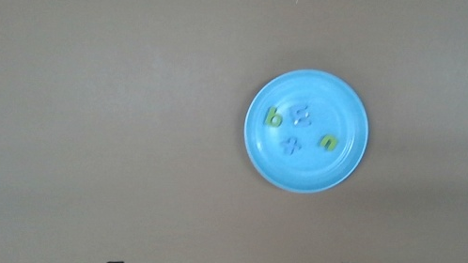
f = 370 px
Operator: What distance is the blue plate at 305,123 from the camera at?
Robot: 61.2cm
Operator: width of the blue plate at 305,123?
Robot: 20.1cm
